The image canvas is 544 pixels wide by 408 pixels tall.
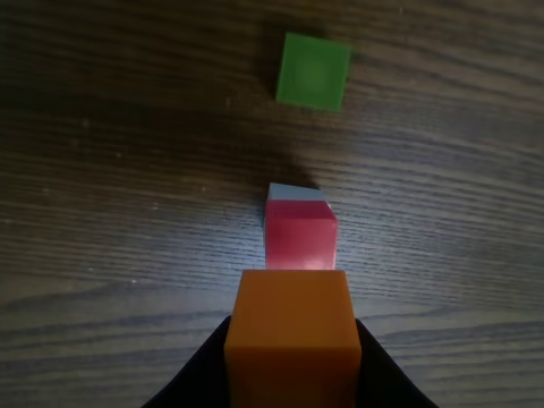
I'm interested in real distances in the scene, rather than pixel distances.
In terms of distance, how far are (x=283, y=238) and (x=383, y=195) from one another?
0.239ft

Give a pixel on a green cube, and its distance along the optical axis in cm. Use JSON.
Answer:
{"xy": [313, 69], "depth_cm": 14.3}

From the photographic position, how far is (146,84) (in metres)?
0.166

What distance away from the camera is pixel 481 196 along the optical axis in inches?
7.35

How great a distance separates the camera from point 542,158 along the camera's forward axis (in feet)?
0.600

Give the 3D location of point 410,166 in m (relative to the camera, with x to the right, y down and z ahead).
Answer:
(0.069, -0.019, 0.181)

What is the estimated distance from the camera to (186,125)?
6.73 inches

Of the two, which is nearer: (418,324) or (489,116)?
(489,116)

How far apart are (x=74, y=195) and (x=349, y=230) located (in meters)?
0.135

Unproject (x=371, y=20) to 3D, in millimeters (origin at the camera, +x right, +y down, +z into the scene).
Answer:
(45, -82, 163)

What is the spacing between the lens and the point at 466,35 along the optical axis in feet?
0.544

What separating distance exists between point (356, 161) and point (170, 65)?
0.096 metres

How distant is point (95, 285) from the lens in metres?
0.189

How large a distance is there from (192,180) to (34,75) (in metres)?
0.080

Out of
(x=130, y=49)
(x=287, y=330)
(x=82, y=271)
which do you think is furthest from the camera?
(x=82, y=271)

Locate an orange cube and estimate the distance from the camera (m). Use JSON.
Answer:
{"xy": [295, 332], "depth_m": 0.072}

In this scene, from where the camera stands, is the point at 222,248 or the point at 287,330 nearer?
the point at 287,330

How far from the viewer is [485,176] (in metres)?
0.184

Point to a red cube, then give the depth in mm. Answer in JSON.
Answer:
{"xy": [302, 240], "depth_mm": 137}

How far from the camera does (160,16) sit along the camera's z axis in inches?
6.26
